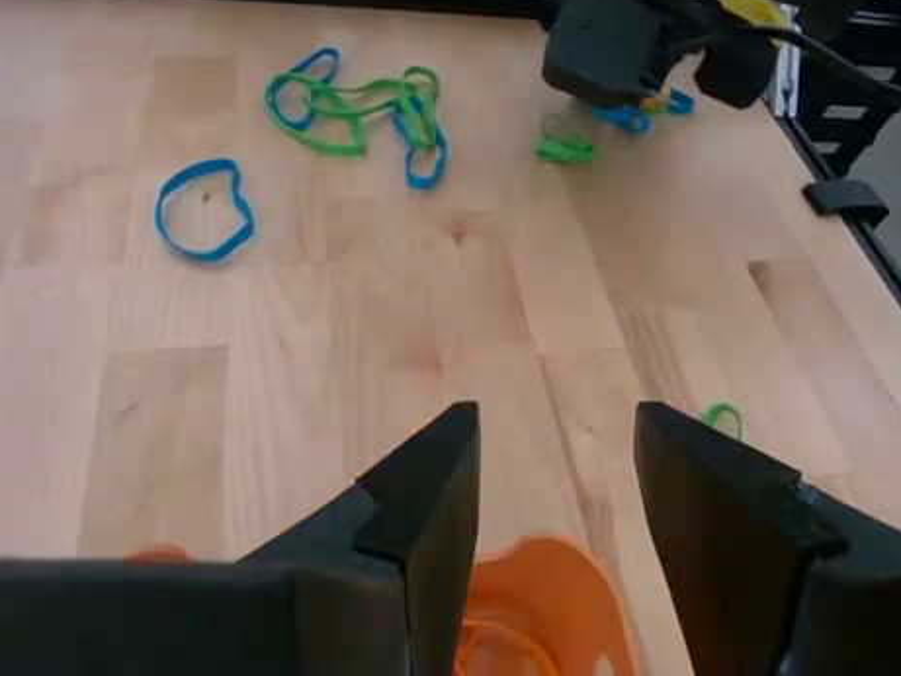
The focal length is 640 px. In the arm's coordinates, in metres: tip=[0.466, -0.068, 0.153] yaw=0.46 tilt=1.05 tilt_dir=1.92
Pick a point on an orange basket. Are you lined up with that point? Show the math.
Orange basket: at (528, 608)
Spot straight below the gripper: (456, 651)
Offset right in the picture ≈ 0.022 m
Offset up in the picture ≈ 0.010 m
Picture right, in the arm's axes = (cos(yaw), sin(yaw)) = (cos(0.46), sin(0.46)) = (0.896, 0.444)
Picture up, in the arm's axes = (-sin(yaw), cos(yaw)) = (-0.444, 0.896)
Move = offset right × picture right + offset up × picture up = 0.022 × (0.896, 0.444) + 0.010 × (-0.444, 0.896) = (0.015, 0.019) m
New position = tip + move = (0.466, -0.068) + (0.015, 0.019) = (0.481, -0.049) m
Length of the move = √(0.015² + 0.019²) = 0.024 m
Lined up (within 0.02 m)? 0.024 ≥ 0.02, so no
